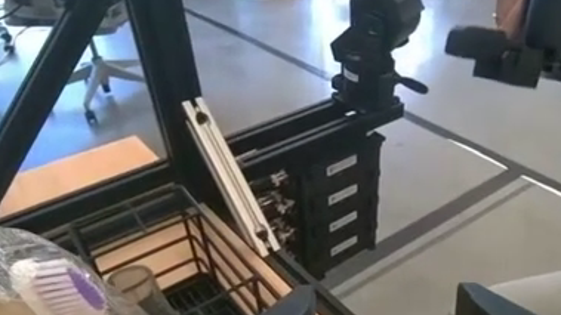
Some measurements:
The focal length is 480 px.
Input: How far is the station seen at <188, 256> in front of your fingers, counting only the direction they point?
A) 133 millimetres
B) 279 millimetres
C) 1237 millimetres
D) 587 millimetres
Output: B
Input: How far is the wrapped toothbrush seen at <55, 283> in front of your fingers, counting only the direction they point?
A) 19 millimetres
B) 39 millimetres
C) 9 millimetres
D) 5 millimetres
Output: A
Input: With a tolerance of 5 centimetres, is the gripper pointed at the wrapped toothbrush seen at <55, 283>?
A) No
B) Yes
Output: A
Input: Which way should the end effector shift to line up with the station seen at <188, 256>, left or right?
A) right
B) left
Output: B
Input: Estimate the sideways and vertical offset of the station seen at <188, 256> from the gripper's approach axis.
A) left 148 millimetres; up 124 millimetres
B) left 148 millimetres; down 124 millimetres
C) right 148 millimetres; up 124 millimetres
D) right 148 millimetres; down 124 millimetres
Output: B
